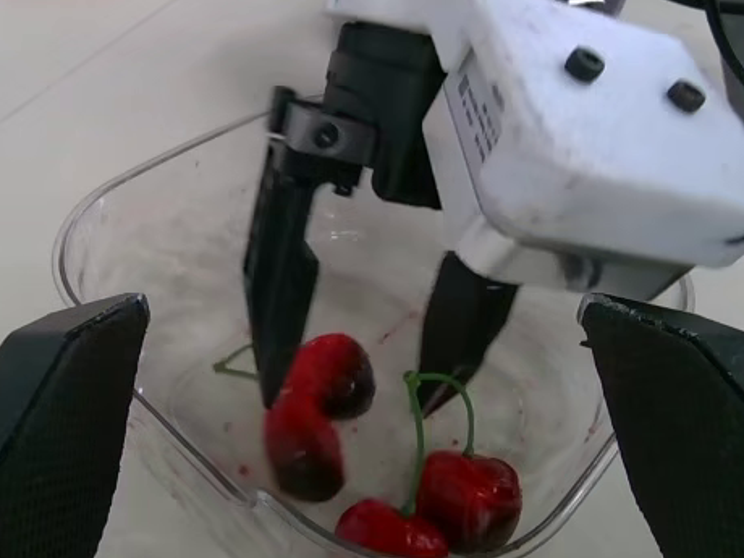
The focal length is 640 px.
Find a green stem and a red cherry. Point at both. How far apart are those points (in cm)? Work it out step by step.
Green stem: at (455, 384), depth ≈ 19.4 cm
Red cherry: at (469, 497), depth ≈ 17.3 cm
Offset across the image ≈ 2.7 cm
Depth offset = 19.4 − 17.3 = 2.1 cm
Total distance = √(offset across the image² + depth offset²) = √(2.7² + 2.1²) = 3.4 cm
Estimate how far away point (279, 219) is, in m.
0.162
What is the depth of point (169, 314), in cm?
24.7
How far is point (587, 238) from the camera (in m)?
0.093
